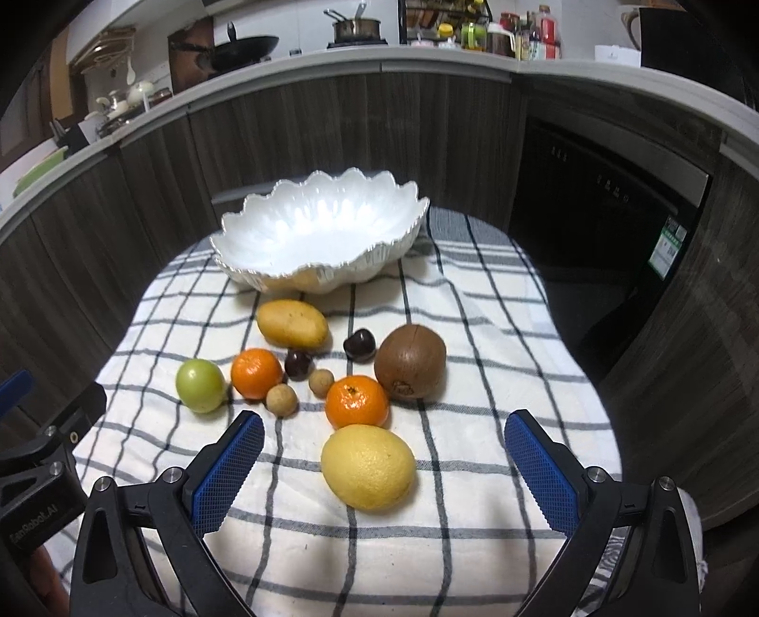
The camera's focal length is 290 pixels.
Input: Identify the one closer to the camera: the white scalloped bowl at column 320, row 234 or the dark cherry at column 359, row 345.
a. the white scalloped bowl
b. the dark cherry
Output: b
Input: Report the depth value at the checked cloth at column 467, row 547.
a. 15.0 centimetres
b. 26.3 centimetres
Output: a
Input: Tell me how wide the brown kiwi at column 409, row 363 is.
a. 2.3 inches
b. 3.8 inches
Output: a
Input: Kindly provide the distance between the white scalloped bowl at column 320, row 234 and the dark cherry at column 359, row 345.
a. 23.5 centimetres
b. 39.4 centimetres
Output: a
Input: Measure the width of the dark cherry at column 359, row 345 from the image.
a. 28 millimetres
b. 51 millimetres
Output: a
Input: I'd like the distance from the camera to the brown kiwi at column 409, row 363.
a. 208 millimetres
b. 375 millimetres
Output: a
